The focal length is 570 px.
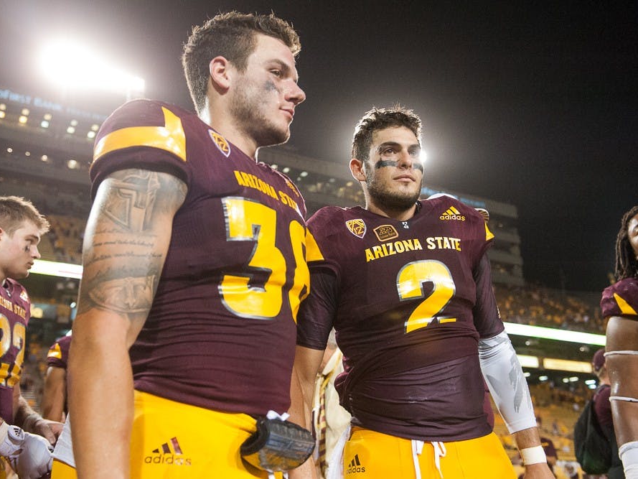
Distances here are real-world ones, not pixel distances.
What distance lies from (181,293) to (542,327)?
2432 centimetres

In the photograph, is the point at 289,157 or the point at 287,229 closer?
the point at 287,229

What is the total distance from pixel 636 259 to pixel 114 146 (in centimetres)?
410

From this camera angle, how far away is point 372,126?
325 cm

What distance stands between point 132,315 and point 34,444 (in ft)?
7.47

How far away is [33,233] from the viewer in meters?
4.09

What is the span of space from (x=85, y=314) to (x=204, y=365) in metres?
0.33

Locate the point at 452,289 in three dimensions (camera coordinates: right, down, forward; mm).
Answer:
(618, 233, 2644)

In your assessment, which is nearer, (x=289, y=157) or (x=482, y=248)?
(x=482, y=248)

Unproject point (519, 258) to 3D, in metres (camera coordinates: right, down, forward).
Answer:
(18.38, 1.77, 52.29)

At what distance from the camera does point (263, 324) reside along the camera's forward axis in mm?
1650

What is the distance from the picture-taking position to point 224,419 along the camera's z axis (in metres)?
1.48

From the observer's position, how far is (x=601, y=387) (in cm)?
610

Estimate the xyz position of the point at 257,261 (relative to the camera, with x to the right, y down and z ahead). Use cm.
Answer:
(-18, 6, 168)

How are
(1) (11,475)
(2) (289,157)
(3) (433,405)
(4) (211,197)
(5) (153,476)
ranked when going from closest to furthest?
(5) (153,476) → (4) (211,197) → (3) (433,405) → (1) (11,475) → (2) (289,157)

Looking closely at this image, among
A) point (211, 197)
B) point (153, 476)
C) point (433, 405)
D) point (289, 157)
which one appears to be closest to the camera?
point (153, 476)

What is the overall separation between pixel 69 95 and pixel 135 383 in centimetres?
4337

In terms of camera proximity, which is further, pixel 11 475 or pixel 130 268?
pixel 11 475

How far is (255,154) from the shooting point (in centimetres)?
217

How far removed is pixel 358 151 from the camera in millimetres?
3297

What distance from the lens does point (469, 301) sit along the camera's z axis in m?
2.73

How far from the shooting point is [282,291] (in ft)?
5.83

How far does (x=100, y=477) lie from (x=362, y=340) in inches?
63.0
